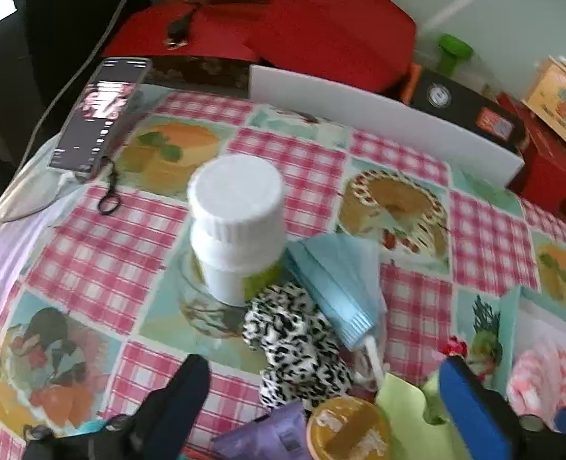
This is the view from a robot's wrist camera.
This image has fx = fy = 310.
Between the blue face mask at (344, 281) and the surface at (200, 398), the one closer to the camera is the surface at (200, 398).
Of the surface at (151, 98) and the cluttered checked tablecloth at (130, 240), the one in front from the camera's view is the cluttered checked tablecloth at (130, 240).
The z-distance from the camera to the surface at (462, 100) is 336 mm.
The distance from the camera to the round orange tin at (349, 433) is 142 mm.
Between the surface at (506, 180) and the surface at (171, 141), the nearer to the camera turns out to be the surface at (171, 141).
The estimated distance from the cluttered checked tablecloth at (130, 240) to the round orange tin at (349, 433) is 223 mm.
